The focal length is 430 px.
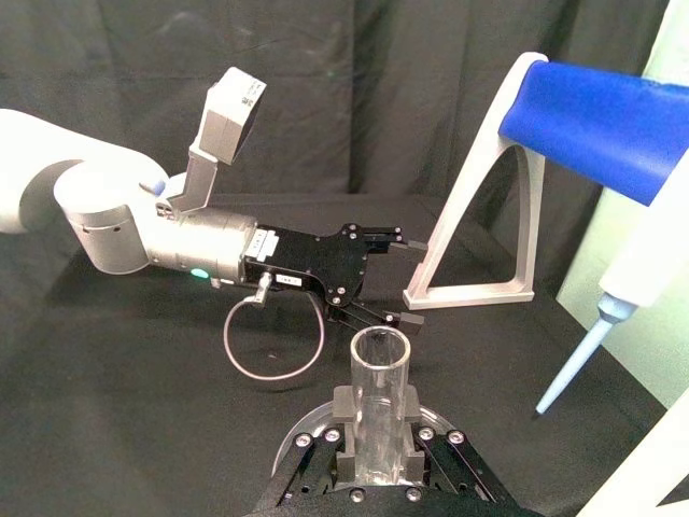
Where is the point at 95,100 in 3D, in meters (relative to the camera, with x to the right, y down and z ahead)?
(-0.405, -0.259, 0.684)

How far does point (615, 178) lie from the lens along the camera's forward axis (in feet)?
0.92

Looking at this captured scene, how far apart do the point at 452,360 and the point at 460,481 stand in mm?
324

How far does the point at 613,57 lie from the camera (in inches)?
27.39

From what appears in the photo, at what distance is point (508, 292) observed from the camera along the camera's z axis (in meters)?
0.53

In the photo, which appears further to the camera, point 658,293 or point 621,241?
point 621,241

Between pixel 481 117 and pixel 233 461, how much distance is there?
2.225 feet

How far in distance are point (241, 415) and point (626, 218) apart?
0.74m

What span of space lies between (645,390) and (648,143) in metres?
0.28

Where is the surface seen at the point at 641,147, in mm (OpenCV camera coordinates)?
(189, -71, 266)

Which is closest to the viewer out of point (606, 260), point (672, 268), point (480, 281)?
point (672, 268)

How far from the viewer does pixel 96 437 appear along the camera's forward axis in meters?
0.32

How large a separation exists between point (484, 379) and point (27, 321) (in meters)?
0.46

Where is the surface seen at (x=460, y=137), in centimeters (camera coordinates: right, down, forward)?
(21.1, -22.2, 76.8)

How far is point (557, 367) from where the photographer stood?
0.43 meters

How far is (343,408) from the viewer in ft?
0.47

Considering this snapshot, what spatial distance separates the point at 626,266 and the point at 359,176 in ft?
1.97

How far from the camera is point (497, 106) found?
0.40 metres

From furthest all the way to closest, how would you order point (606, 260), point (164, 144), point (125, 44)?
point (606, 260) → point (164, 144) → point (125, 44)

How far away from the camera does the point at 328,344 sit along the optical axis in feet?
1.41

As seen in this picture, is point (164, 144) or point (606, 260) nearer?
point (164, 144)

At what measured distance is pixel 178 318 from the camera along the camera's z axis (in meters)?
0.45

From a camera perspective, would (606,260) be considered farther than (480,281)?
Yes
